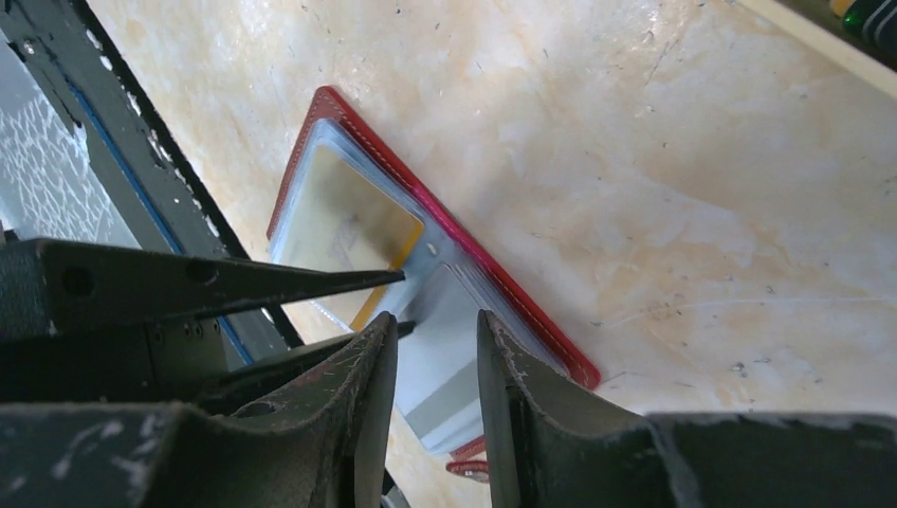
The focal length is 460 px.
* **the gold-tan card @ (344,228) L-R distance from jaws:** 0.043 meters to the left
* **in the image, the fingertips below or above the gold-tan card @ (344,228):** below
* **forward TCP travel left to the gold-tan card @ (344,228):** 0.063 meters
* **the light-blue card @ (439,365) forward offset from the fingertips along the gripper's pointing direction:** 0.010 meters
